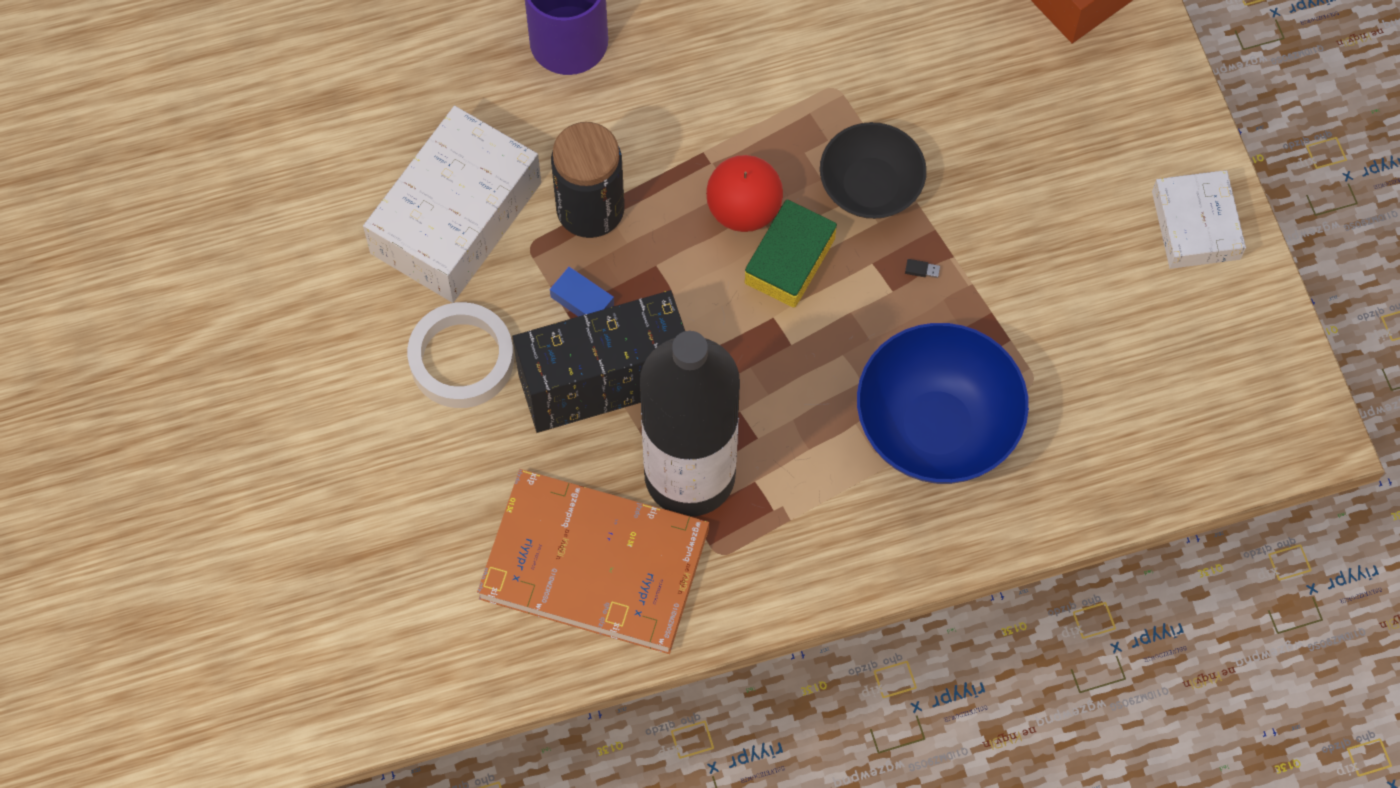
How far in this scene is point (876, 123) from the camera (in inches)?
103.14

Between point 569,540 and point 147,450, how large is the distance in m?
0.421

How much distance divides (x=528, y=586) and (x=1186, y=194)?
2.492ft

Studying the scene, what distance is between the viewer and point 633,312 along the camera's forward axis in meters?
2.467

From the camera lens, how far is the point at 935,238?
260.8cm

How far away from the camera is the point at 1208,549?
133.25 inches

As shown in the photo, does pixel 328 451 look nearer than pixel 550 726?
Yes

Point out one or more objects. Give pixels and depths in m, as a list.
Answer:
- box [592, 359]: 2.449 m
- bottle [689, 424]: 2.279 m

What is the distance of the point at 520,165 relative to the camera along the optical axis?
2563 millimetres

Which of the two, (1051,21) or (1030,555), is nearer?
(1030,555)

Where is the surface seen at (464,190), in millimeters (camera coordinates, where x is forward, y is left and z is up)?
(2553, 230, 198)

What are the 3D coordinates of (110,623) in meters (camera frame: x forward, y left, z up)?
(2.456, 0.553, -0.215)

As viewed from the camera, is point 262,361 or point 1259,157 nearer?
point 262,361

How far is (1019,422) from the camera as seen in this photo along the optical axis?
8.152 feet

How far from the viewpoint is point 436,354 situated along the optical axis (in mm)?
2559

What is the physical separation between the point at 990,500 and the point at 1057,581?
89.3cm

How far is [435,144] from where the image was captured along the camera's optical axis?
257.2cm

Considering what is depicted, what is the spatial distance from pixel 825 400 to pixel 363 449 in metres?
0.449
